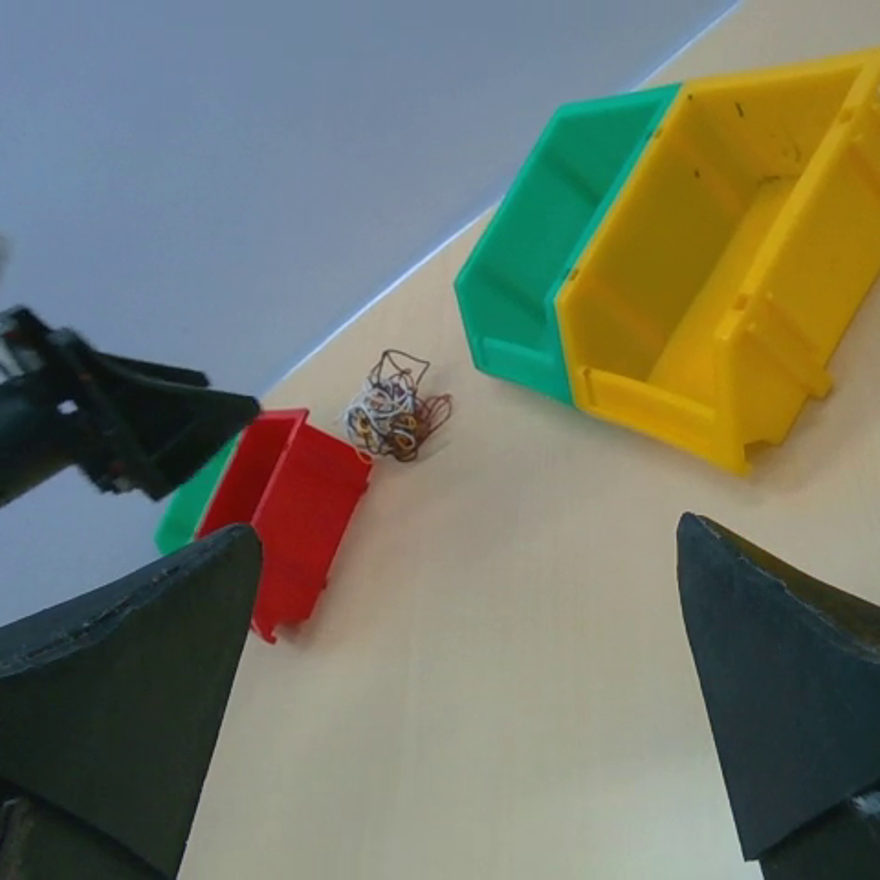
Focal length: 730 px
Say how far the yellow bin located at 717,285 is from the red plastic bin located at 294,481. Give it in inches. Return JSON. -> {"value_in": 13.7}
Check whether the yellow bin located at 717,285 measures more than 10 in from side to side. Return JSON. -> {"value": false}
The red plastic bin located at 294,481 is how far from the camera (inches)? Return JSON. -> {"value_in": 22.4}
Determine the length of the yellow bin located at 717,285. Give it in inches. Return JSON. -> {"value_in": 7.4}
